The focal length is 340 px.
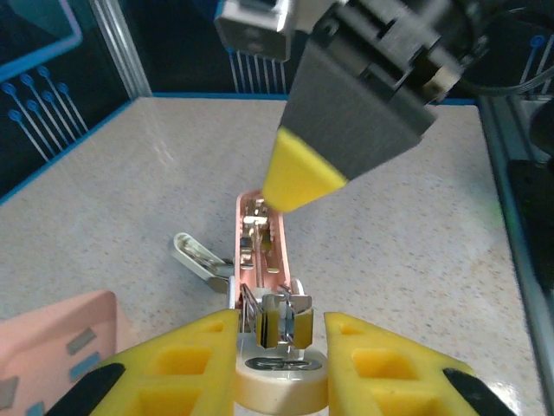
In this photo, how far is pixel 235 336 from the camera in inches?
2.98

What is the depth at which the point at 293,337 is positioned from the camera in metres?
0.09

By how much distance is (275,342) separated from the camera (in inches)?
3.36

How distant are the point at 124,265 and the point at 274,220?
12.26 inches

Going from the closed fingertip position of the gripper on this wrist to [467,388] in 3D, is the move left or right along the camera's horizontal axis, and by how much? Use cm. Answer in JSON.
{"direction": "right", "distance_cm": 3.1}

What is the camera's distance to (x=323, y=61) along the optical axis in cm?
12.9

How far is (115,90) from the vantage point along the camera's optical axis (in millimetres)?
765

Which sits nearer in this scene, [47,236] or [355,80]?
[355,80]

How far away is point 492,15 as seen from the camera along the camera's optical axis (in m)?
0.17

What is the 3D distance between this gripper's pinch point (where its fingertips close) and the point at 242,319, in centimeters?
2.1

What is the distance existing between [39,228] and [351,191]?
438mm

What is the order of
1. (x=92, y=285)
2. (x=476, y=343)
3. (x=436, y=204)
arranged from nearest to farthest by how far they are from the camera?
(x=476, y=343), (x=92, y=285), (x=436, y=204)

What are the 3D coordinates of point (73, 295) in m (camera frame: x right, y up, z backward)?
(-0.229, -0.098, -0.375)

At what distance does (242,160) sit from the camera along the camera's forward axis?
535 millimetres

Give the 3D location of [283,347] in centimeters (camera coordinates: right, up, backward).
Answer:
(0.2, -3.6, -8.8)

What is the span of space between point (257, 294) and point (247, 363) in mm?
40

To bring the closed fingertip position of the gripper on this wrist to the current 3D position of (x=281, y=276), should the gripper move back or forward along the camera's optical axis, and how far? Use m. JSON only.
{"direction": "forward", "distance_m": 0.040}

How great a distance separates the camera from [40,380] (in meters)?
0.31

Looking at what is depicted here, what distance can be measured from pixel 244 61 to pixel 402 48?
0.62 meters

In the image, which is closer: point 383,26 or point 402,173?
point 383,26

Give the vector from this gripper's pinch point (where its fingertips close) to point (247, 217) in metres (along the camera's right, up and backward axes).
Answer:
(-0.015, 0.029, -0.064)

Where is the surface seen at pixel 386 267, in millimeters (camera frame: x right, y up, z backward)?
(115, -63, -354)

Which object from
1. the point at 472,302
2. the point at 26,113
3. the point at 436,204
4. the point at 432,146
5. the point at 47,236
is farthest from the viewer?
the point at 26,113

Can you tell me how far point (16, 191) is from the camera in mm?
567

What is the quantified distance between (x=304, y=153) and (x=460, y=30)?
0.350ft

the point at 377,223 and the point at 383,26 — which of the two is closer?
the point at 383,26

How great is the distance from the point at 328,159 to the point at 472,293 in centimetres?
26.9
